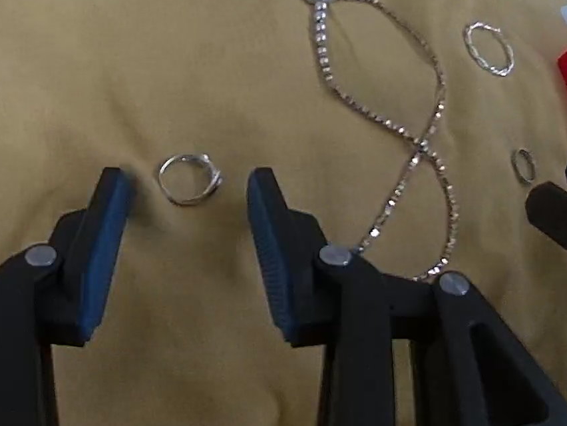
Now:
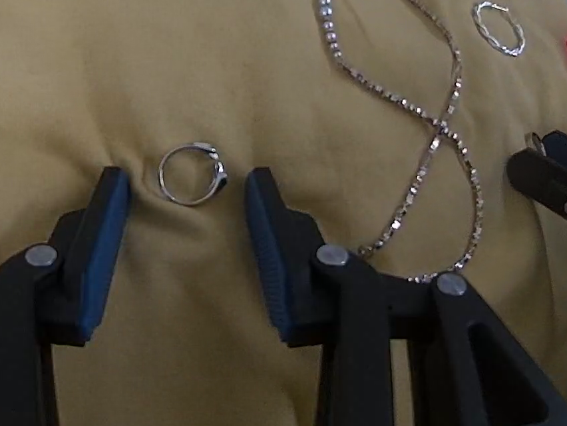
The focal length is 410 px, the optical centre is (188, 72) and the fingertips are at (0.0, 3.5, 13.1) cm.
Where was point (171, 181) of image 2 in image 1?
[170, 185]
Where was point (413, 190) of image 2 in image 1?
[392, 202]
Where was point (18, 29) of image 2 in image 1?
[36, 48]
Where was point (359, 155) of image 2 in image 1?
[343, 168]
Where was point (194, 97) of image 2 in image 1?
[194, 110]
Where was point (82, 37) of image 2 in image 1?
[94, 56]
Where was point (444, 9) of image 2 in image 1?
[434, 32]
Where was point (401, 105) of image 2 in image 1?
[385, 125]
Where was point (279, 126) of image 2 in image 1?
[270, 139]
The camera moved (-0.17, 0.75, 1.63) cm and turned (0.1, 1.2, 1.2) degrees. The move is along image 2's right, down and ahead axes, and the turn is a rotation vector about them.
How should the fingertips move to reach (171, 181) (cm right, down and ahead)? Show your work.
Match in image 1: (170, 185)
Lens distortion: small
Corrected for the turn = (170, 185) rotated by (-0.1, -1.2, -1.2) degrees = (164, 186)
Parallax in x = 164 - 171 = -7 px, too small to triangulate
Estimated depth ≈ 10.6 cm
Right of the camera = (x - centre x) × depth / focal length = (171 - 188) × 10.6 / 410 = -0.4 cm
Down from the camera = (y - centre y) × depth / focal length = (181 - 72) × 10.6 / 410 = 2.8 cm
From the fingertips = (right, down, depth) - fingertips = (-0.4, 2.8, 10.6) - (0.0, 3.5, 13.1) = (-0.4, -0.7, -2.5) cm
Is that point where the fingertips would close? maybe
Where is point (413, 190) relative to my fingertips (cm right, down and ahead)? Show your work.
Match in image 1: (392, 202)
Lens distortion: too large to triangulate
Estimated depth ≈ 11.5 cm
Right of the camera ≈ 7.4 cm
Down from the camera ≈ 3.8 cm
From the fingertips = (right, down, depth) - fingertips = (7.4, 3.8, 11.5) - (0.0, 3.5, 13.1) = (7.4, 0.3, -1.6) cm
Is that point where the fingertips would close? no
